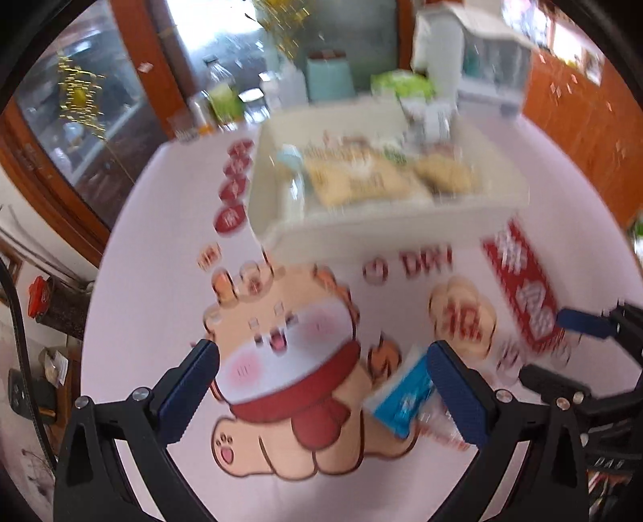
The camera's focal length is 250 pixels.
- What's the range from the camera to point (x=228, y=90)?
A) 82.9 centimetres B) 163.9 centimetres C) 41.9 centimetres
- C)
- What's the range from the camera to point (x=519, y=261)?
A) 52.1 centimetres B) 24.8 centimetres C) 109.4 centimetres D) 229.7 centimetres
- B)
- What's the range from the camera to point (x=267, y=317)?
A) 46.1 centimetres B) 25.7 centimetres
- B)
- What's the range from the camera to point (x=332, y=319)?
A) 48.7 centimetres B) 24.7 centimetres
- B)
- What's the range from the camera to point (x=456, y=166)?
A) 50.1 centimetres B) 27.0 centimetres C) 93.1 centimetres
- B)
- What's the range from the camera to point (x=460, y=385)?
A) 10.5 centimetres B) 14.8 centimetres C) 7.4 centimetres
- C)
